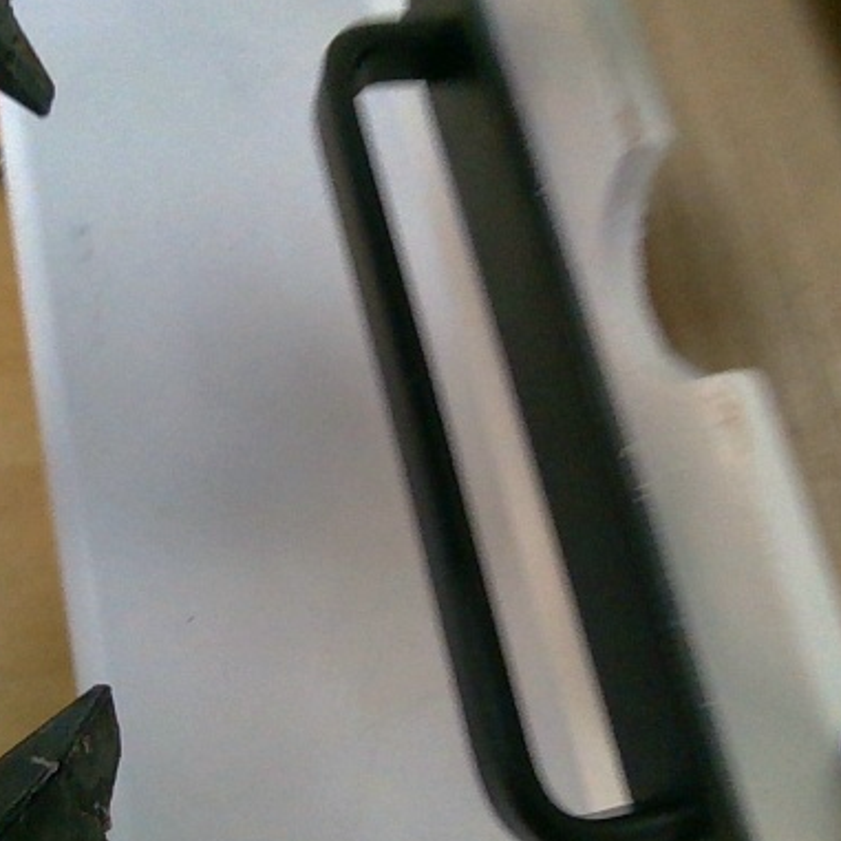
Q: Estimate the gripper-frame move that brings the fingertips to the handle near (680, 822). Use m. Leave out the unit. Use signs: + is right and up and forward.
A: 0.04, -0.05, 0.02
